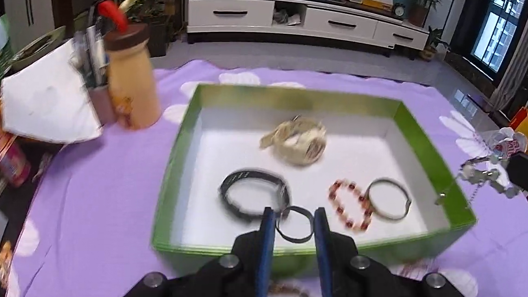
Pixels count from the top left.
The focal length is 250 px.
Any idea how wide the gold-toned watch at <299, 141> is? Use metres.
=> Around 0.067 m.
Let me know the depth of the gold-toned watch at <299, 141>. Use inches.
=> Around 11.2 in.
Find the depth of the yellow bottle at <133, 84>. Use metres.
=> Around 0.266 m.
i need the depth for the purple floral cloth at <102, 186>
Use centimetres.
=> Around 22.9 cm.
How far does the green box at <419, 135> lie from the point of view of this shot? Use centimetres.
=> Around 28.5 cm.
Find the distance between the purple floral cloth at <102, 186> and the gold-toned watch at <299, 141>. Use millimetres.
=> Around 244 mm.
